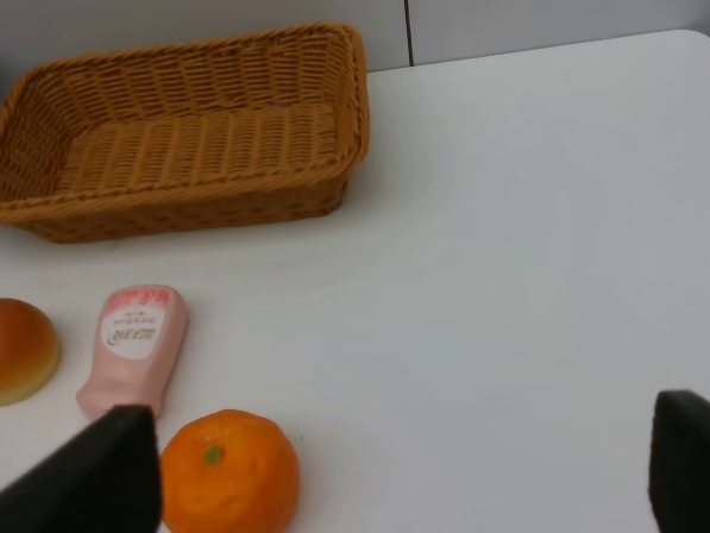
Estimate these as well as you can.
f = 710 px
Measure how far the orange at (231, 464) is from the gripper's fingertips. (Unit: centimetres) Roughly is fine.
Approx. 26 cm.

